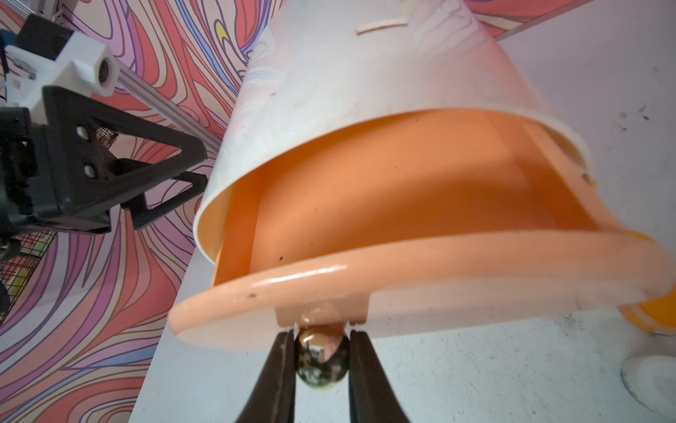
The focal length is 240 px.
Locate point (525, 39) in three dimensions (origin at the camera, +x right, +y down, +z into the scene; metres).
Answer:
(0.286, -0.228, 0.338)

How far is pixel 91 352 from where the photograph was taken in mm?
513

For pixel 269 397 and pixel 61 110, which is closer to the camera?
pixel 269 397

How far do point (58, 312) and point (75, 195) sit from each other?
563 mm

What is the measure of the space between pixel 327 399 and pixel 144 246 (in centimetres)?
57.7

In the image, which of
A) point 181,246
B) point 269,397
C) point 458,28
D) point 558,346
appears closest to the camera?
point 269,397

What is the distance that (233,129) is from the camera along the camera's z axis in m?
0.140

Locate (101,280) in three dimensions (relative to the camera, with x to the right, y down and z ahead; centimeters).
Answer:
(-50.4, 14.5, 53.1)

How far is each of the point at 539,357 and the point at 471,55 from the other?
0.792 ft

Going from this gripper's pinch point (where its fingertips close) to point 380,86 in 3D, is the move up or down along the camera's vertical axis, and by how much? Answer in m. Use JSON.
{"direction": "up", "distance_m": 0.095}

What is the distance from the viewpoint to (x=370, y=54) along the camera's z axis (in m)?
0.107

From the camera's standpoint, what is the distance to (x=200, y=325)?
0.288 feet

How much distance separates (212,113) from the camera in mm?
693

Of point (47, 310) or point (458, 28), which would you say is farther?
point (47, 310)

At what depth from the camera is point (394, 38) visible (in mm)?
110

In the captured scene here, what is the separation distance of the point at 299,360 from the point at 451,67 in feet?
0.381

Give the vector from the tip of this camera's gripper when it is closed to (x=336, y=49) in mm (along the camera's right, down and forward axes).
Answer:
(5, -128, 26)

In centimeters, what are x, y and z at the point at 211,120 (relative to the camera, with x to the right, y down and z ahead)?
(-34.4, -25.5, 71.3)

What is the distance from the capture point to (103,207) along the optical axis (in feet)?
0.473

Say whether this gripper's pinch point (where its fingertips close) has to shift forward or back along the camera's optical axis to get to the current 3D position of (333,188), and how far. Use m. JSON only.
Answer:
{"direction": "forward", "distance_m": 0.050}

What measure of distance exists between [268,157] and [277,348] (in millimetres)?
66

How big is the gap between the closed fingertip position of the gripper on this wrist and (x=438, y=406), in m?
0.213

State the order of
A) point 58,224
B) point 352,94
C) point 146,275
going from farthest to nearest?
point 146,275
point 58,224
point 352,94

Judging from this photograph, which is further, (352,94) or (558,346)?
(558,346)

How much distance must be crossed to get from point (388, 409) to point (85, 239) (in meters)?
0.703

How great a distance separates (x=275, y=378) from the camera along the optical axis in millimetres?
67

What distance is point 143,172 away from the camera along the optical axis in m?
0.153
